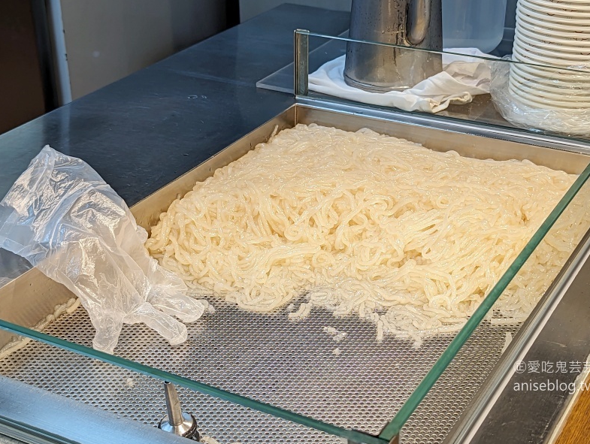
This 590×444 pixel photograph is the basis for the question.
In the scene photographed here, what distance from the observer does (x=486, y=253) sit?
1.14m

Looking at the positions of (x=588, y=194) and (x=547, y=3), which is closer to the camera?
(x=588, y=194)

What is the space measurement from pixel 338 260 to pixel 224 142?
1.39ft

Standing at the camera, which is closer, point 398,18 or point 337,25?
point 398,18

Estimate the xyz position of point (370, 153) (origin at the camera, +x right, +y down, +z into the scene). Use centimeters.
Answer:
(13, -12, 143)

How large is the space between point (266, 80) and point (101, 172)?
0.52m

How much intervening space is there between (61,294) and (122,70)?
201cm

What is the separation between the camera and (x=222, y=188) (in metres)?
1.34

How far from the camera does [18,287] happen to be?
3.50ft

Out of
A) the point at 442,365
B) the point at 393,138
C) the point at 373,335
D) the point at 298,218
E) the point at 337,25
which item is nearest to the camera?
the point at 442,365

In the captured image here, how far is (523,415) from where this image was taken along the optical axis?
834 millimetres

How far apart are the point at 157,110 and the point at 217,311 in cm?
71

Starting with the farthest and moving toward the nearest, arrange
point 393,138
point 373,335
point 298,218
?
1. point 393,138
2. point 298,218
3. point 373,335

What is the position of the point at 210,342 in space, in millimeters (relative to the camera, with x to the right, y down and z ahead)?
(-109, 154, 1033)

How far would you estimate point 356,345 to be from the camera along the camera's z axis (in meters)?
1.02

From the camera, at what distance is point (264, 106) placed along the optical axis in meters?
1.65

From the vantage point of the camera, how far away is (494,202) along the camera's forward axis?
1245 mm

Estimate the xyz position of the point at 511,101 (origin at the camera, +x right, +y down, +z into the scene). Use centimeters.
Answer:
(39, -22, 145)

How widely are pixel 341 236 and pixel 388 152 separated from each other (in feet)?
0.92

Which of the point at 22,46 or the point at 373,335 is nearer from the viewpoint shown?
the point at 373,335

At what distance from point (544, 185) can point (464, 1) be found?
2.77 ft

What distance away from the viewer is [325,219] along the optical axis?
124 centimetres

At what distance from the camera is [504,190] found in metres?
1.28
